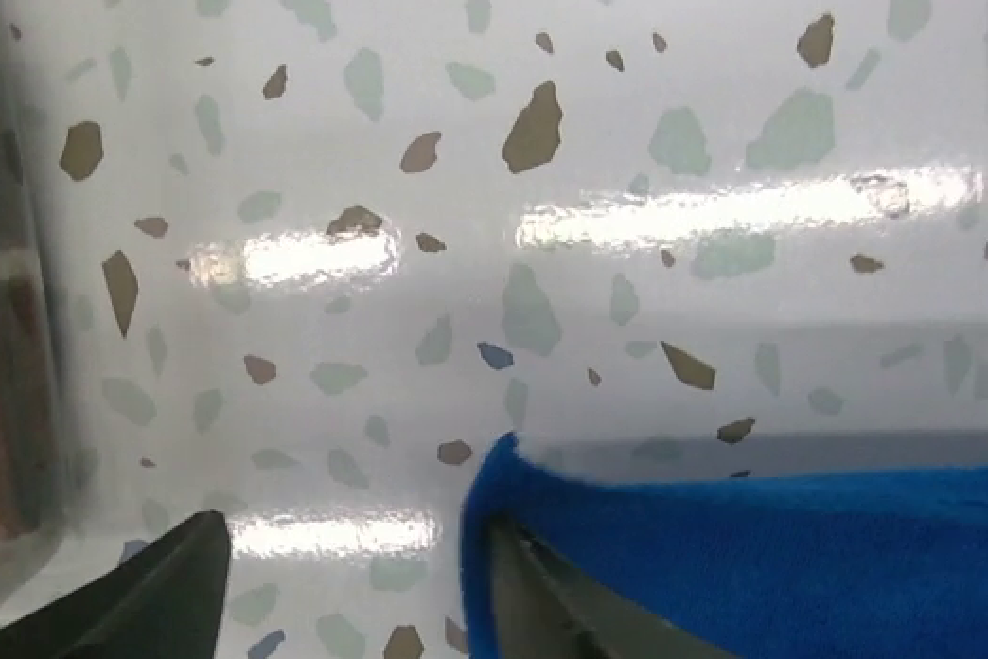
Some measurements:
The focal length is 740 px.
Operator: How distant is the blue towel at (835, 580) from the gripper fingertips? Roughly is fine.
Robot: around 138 millimeters
